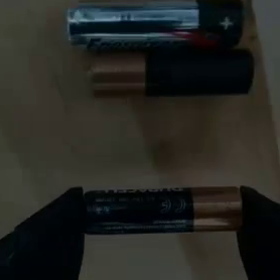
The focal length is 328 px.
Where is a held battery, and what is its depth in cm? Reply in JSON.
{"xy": [162, 211], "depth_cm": 9.0}
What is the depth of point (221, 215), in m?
0.091
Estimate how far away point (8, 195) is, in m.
0.124
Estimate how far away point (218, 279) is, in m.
0.139
